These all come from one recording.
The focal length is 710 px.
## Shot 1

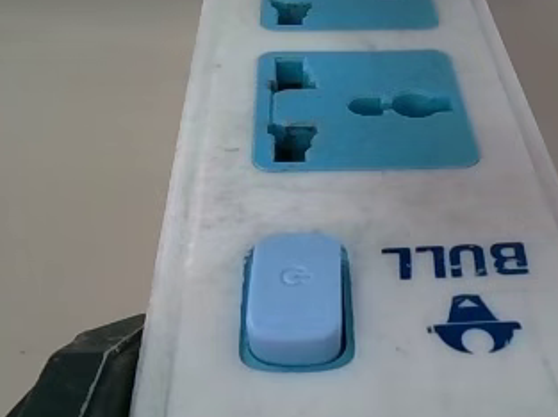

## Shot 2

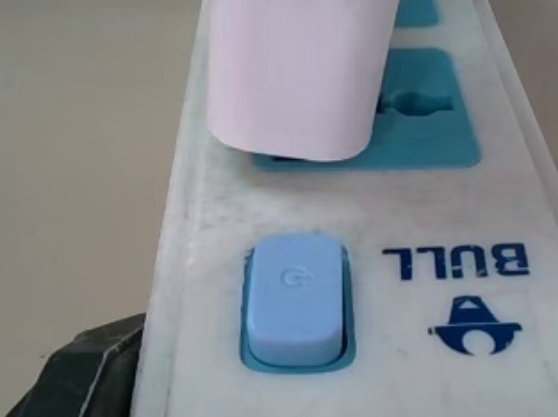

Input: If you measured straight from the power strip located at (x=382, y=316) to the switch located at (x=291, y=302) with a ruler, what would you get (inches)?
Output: 0.4 inches.
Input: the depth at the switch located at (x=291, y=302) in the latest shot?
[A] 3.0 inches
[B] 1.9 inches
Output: [A] 3.0 inches
